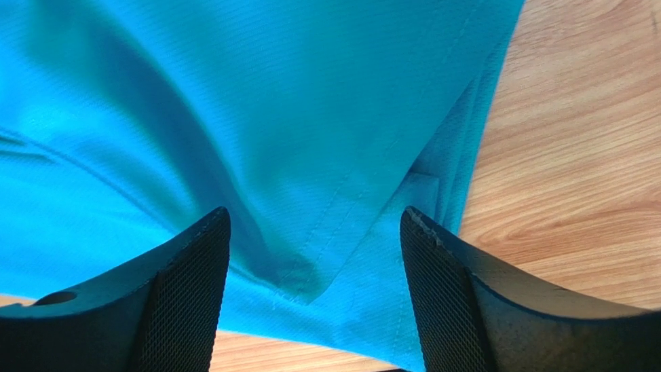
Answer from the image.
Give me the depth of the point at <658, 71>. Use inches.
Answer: Depth: 5.2 in.
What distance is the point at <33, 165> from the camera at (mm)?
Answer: 180 mm.
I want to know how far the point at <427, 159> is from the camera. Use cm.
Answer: 15.5 cm, roughly.
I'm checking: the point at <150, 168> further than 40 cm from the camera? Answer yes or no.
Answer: no
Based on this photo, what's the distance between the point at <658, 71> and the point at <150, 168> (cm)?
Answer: About 17.3 cm, straight-line.
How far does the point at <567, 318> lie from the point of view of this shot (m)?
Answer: It's 0.051 m away.
